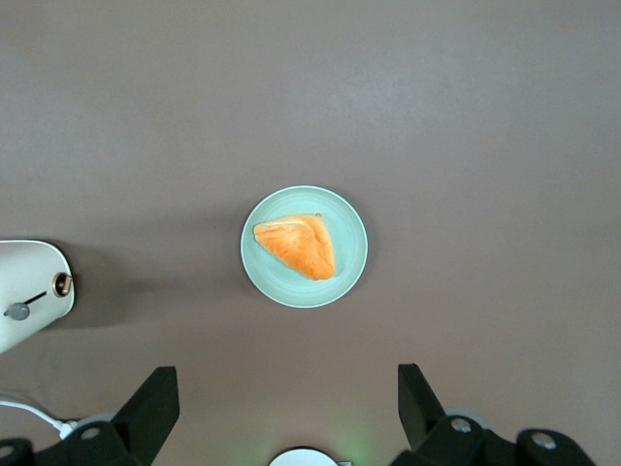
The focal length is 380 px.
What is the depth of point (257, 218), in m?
0.591
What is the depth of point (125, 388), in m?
0.670
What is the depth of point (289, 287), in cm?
61.7
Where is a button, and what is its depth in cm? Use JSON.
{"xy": [16, 312], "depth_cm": 47.8}
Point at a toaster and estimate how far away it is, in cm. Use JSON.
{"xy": [30, 285], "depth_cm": 52.2}
